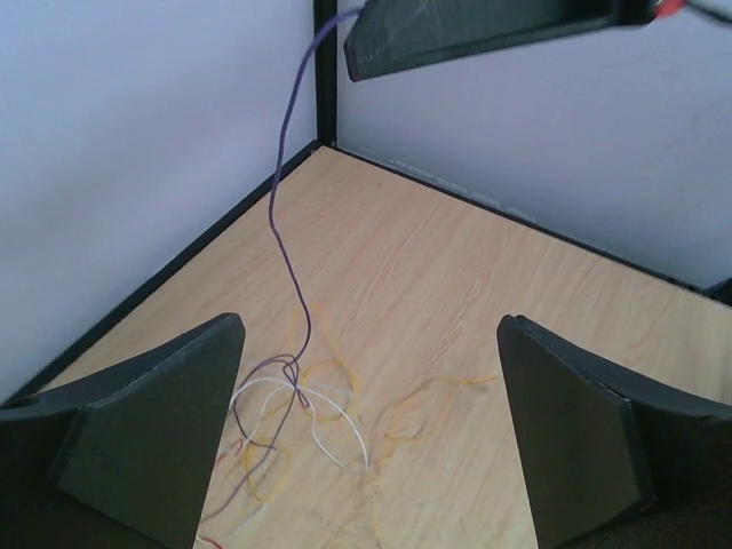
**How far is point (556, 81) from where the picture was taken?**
Approximately 24.2in.

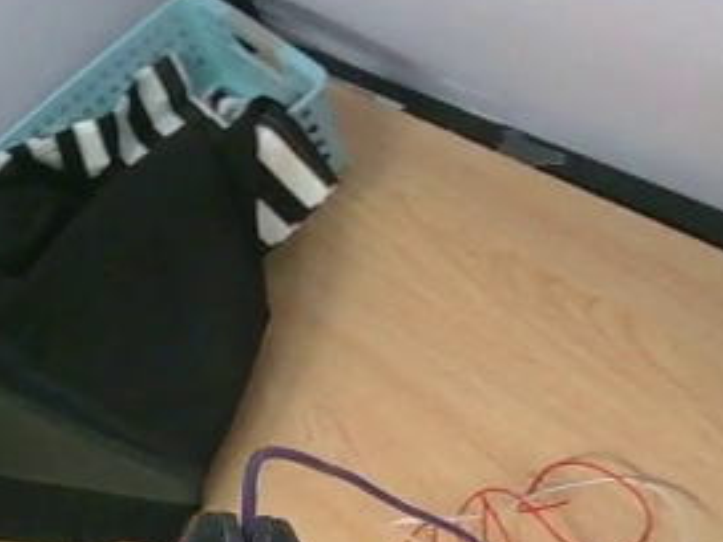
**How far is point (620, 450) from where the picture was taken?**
Approximately 23.4in.

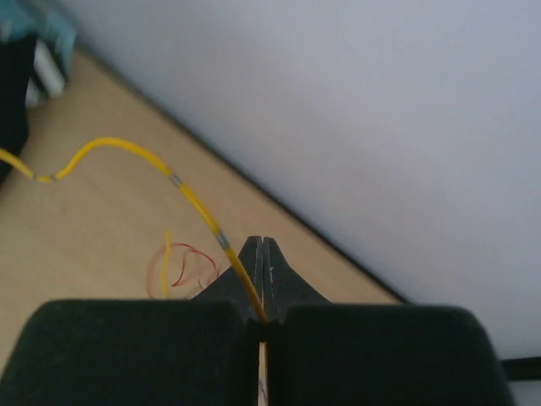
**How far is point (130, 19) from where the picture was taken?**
Approximately 21.7in.

